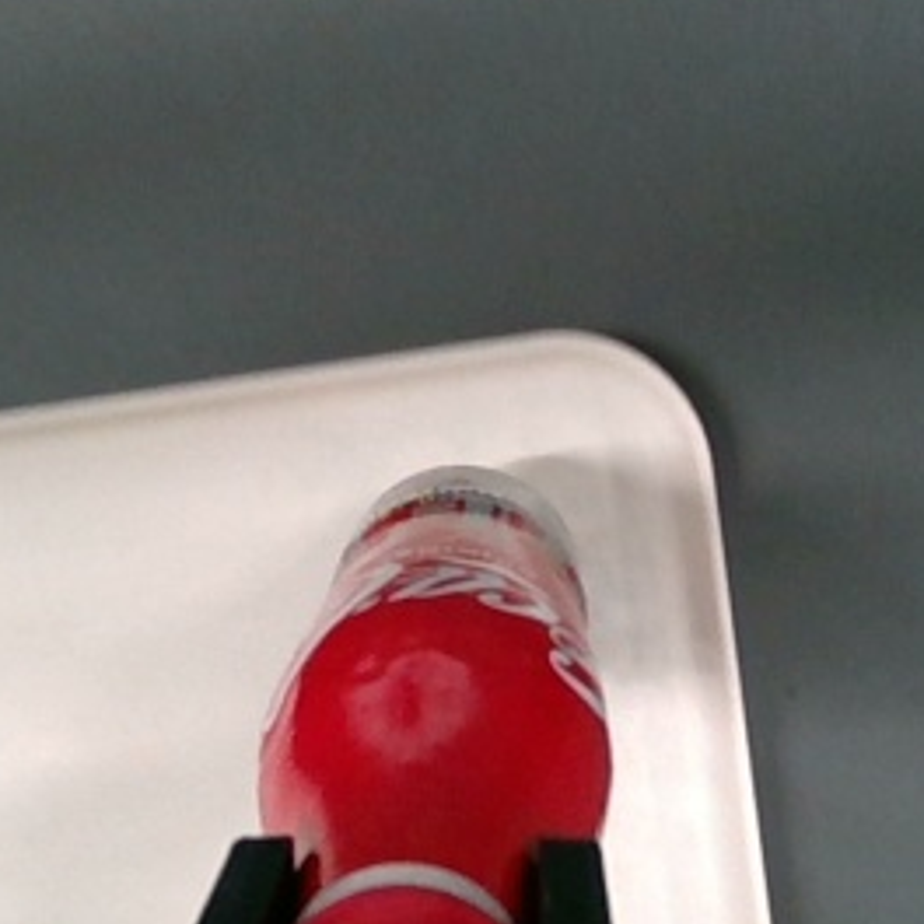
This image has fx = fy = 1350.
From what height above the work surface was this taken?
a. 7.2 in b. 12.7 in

b

